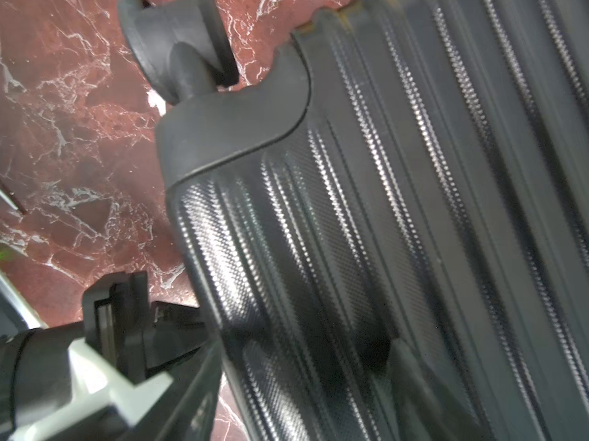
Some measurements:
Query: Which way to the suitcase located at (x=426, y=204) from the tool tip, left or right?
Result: Right.
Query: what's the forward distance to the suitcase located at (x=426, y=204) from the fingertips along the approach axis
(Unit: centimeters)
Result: Approximately 2.3 centimetres.
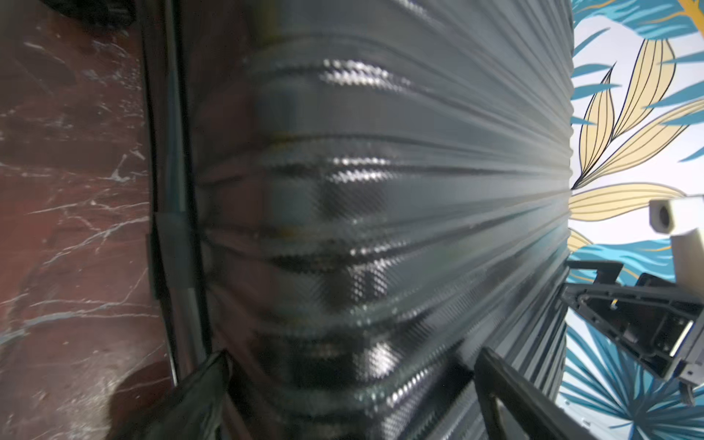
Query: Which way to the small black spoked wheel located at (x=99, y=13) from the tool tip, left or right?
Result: Left.
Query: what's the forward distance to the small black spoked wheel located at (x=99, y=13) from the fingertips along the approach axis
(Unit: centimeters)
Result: Approximately 16.4 centimetres.
